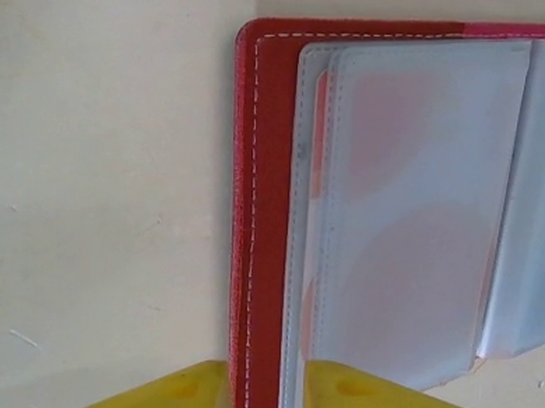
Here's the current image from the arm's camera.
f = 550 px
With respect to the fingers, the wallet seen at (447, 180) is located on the right.
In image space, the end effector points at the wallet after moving up.
